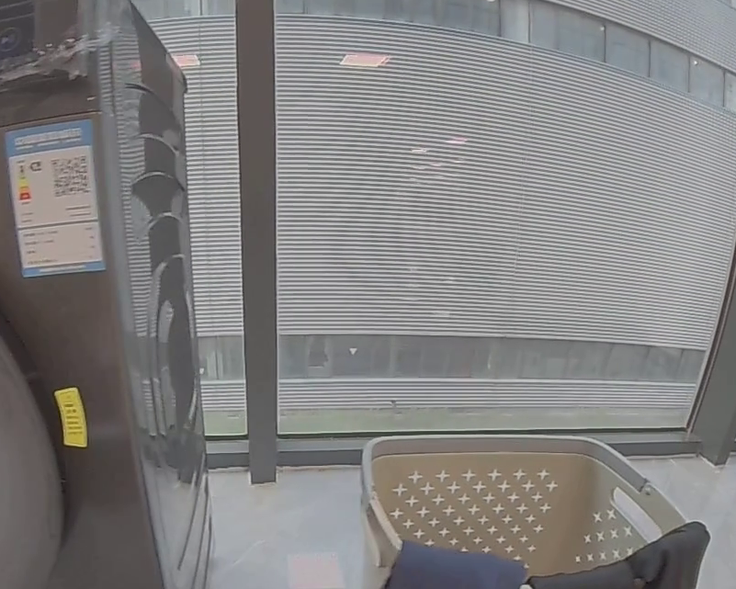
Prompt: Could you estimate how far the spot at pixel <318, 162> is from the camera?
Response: Roughly 113.3cm.

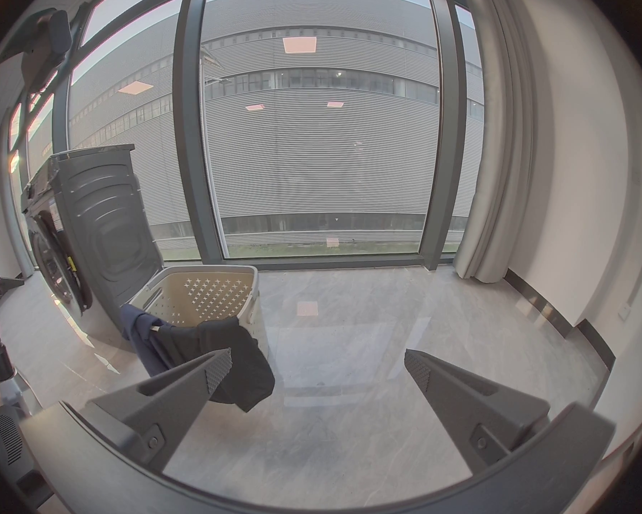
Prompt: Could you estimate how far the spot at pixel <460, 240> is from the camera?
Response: Roughly 122.5cm.

